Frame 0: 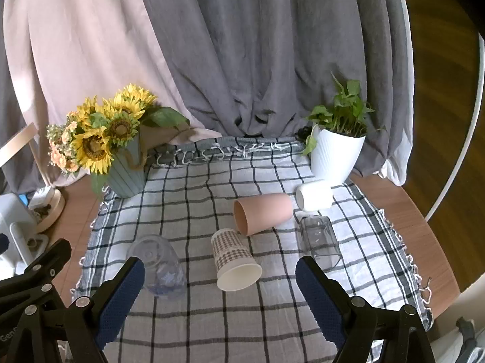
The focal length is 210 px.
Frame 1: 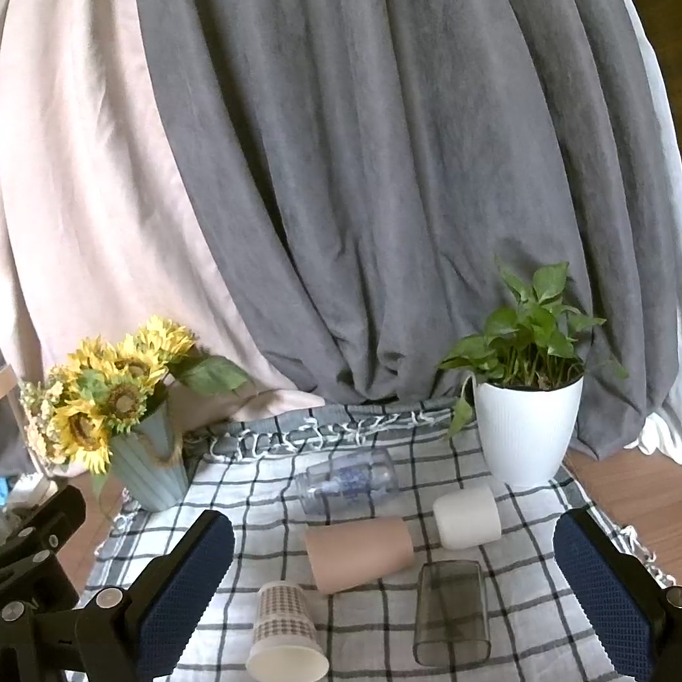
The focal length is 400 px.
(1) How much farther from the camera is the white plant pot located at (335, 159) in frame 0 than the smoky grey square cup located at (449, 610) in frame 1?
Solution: 7.3 cm
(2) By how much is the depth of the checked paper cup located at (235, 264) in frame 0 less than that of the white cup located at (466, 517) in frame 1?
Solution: 11.1 cm
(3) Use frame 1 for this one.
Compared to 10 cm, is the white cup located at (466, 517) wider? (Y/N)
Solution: N
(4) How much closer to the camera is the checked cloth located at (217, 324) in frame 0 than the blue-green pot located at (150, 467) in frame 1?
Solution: 20.4 cm
